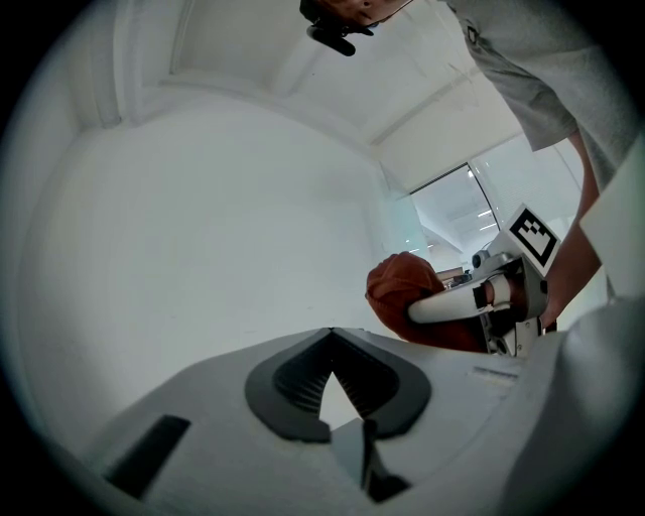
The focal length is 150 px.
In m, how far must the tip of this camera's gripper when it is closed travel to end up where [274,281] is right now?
0.614

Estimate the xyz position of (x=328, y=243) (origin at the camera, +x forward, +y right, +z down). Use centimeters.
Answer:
(92.1, 1.6, -8.1)

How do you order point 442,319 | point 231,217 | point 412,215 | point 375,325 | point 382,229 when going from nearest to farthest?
point 442,319
point 231,217
point 375,325
point 382,229
point 412,215

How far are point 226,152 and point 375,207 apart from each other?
1264mm

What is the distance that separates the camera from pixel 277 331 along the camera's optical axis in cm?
60.8

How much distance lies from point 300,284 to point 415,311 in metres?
0.662

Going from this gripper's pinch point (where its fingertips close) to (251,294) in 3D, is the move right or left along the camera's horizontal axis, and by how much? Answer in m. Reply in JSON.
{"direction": "left", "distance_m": 0.321}

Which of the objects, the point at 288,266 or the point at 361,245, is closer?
the point at 288,266

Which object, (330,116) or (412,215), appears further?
(412,215)

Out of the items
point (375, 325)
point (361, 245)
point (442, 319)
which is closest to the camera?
point (442, 319)

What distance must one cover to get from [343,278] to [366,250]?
333 mm

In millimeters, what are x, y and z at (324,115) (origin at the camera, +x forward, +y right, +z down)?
(1457, -17, -1724)

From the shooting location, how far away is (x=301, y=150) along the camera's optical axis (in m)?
1.053

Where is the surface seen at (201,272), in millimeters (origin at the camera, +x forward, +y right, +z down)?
(504, -493, 64)

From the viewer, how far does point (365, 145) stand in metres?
1.807

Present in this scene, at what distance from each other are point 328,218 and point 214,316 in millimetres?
827

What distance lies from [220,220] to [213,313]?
40.6cm

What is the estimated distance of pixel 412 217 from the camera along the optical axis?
1.918 meters

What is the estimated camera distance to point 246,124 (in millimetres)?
826

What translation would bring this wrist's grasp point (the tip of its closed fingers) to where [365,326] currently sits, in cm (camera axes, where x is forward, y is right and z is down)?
(78.1, 24.3, 38.4)

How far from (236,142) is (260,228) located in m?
0.629

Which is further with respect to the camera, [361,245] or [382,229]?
[382,229]

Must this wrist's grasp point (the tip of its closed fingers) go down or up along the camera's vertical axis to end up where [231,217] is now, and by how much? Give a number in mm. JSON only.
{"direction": "up", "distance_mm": 239}

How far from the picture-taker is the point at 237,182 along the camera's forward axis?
27.28 inches

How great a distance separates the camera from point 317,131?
1290 millimetres

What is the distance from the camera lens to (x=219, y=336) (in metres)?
0.474

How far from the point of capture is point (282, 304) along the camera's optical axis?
2.163 feet
